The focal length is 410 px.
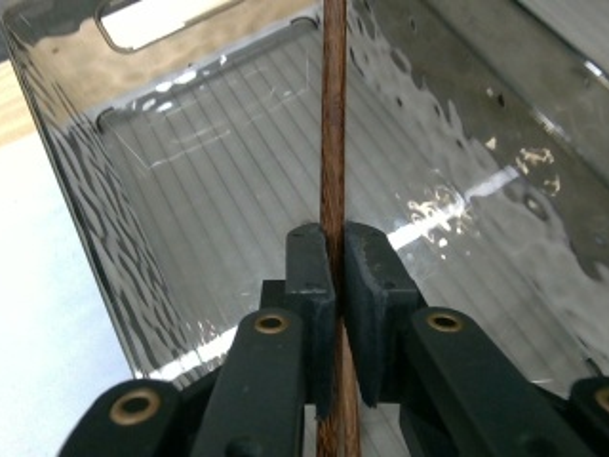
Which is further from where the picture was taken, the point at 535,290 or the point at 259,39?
the point at 259,39

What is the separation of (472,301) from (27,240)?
22.9cm

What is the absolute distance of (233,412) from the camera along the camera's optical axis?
0.170ft

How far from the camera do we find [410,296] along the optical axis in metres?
0.075

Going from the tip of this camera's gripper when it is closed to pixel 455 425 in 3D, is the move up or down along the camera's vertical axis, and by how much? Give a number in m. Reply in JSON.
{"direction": "down", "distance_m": 0.018}

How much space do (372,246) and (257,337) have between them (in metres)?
0.035

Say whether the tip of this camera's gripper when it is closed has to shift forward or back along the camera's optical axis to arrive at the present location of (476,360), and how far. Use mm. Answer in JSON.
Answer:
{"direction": "back", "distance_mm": 53}

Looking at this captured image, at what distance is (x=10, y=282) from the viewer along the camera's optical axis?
20.9cm

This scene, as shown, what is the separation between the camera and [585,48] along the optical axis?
0.796ft

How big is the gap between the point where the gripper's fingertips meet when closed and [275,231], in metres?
0.099

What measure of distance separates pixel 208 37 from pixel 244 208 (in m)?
0.109

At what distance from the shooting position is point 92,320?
0.199m

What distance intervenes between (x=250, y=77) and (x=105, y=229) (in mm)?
136

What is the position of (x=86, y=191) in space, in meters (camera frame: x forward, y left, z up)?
(0.159, 0.085, 0.015)

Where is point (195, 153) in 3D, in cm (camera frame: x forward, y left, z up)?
(23.0, 6.1, 4.2)

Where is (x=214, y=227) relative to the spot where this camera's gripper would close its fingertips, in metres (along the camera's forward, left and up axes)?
(0.099, 0.055, 0.008)

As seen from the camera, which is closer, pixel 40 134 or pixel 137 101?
pixel 40 134

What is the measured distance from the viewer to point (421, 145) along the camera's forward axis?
0.717ft

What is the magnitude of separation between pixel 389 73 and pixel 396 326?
0.174 m

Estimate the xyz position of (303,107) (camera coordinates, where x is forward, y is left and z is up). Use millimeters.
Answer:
(236, 1, 69)

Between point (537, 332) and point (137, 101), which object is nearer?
point (537, 332)

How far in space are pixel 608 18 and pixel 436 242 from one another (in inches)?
7.34

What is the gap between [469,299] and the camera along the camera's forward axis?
19.0 cm

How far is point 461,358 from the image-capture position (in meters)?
0.061

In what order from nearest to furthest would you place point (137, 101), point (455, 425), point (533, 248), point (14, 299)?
point (455, 425) < point (533, 248) < point (14, 299) < point (137, 101)

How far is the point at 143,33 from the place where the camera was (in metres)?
0.220

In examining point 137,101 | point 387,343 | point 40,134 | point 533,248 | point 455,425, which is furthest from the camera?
point 137,101
